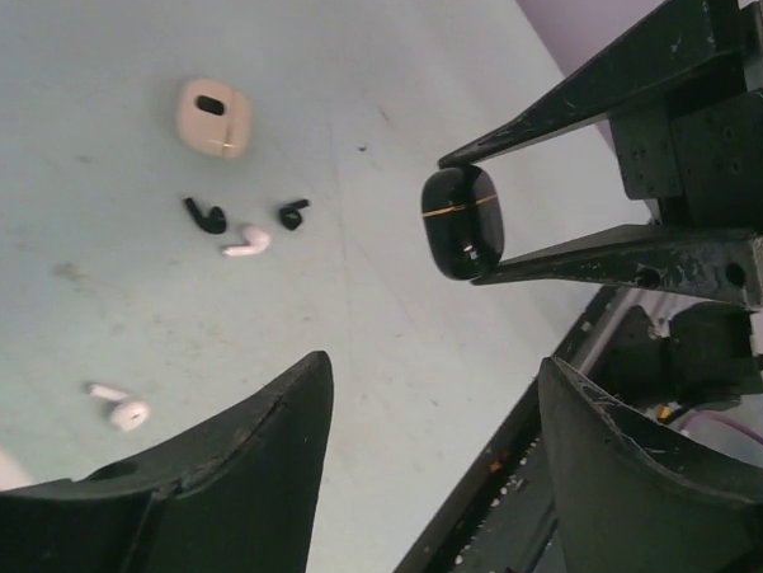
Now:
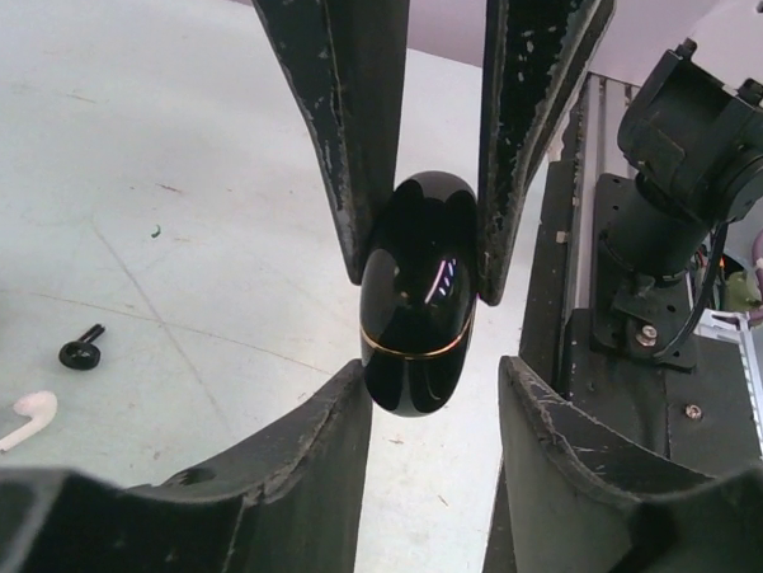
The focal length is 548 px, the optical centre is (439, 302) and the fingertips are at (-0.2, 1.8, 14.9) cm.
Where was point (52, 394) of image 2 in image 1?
[268, 236]
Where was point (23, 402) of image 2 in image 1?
[252, 231]
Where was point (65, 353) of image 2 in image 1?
[284, 211]
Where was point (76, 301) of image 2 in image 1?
[297, 169]
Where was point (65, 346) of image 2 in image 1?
[286, 205]
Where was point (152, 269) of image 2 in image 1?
[350, 178]
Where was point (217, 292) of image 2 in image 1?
[381, 225]
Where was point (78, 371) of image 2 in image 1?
[284, 226]
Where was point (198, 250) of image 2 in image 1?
[382, 181]
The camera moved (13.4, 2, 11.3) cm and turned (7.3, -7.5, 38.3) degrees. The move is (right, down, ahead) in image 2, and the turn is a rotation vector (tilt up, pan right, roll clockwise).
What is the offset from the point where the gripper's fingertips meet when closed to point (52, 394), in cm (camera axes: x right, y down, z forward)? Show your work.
Match in image 1: (268, 236)
Lens distortion: small
Without the rotation = (268, 236) rotated by (-7.3, 7.5, -38.3) degrees = (357, 396)
Parallax in x = 357 - 52 = 305 px
Pixels from centre = 357 - 439 = -82 px
Depth = (focal length * move right - pixels from centre * move ahead) / parallax = (548 * 13.4 - (-82) * 11.3) / 305 = (7343.2 - (-926.6)) / 305 = 8269.8 / 305 = 27.1 cm
Right of the camera: about -19.4 cm
Down from the camera: about 4.6 cm
Offset = (right, down, depth) - fingertips = (-19.4, 4.6, 27.1) - (-0.2, 1.8, 14.9) = (-19.2, 2.8, 12.2) cm
Would closing now pinch that exact spot? no
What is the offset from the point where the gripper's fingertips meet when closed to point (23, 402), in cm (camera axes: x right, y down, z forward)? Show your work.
Match in image 1: (252, 231)
Lens distortion: small
Without the rotation = (252, 231) rotated by (-7.3, 7.5, -38.3) degrees = (342, 402)
Parallax in x = 342 - 23 = 319 px
Pixels from centre = 342 - 439 = -97 px
Depth = (focal length * move right - pixels from centre * move ahead) / parallax = (548 * 13.4 - (-97) * 11.3) / 319 = (7343.2 - (-1096.1)) / 319 = 8439.3 / 319 = 26.5 cm
Right of the camera: about -20.4 cm
Down from the camera: about 4.9 cm
Offset = (right, down, depth) - fingertips = (-20.4, 4.9, 26.5) - (-0.2, 1.8, 14.9) = (-20.2, 3.1, 11.6) cm
Would closing now pinch that exact spot? no
